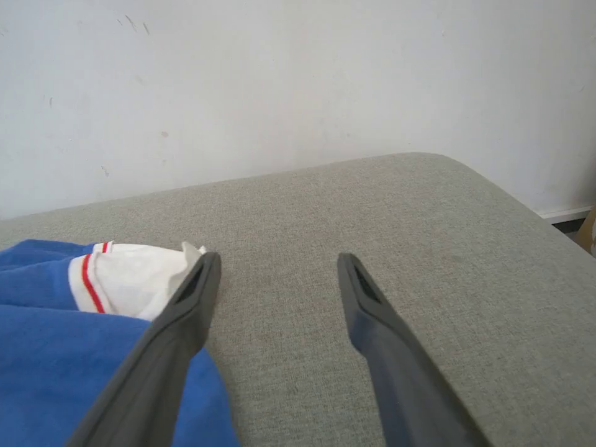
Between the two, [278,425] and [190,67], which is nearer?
[278,425]

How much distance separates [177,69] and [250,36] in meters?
0.117

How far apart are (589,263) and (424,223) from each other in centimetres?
13.6

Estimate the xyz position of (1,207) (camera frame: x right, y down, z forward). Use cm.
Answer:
(-55.1, -3.1, 52.3)

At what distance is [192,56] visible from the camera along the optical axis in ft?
1.418

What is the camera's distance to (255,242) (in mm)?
296

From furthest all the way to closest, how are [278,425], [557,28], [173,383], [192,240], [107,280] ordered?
1. [557,28]
2. [192,240]
3. [107,280]
4. [278,425]
5. [173,383]

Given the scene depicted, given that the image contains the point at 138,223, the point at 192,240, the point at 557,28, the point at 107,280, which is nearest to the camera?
the point at 107,280

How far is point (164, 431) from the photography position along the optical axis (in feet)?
0.207

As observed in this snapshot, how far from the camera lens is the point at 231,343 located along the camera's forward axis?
21.1 cm

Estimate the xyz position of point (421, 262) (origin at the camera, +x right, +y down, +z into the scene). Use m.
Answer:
(0.105, 0.034, 0.269)

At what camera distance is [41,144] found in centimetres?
47.0

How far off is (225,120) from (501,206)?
1.317 ft

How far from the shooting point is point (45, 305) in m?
0.208

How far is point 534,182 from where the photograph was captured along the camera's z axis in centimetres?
67.8

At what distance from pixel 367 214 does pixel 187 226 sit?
0.193 m

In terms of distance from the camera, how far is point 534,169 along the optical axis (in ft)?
2.146

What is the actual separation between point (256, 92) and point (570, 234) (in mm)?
834

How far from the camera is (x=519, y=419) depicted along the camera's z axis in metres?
0.171

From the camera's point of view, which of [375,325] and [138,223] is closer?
[375,325]

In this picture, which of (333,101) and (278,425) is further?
(333,101)

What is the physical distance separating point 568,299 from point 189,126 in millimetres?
509

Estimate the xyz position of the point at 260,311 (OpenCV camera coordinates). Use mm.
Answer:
(-29, 67, 230)
